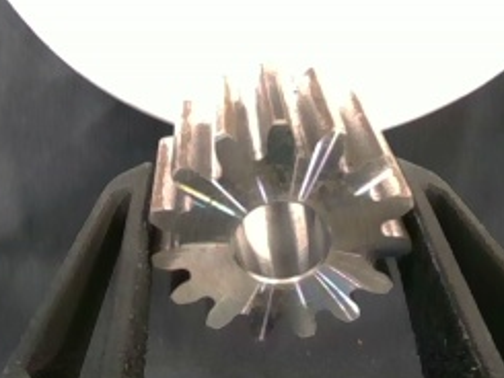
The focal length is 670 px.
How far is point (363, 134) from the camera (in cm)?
10.5
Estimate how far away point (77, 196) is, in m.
0.169
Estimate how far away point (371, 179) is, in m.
0.100
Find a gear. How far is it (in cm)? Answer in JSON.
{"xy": [278, 204], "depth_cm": 10.2}
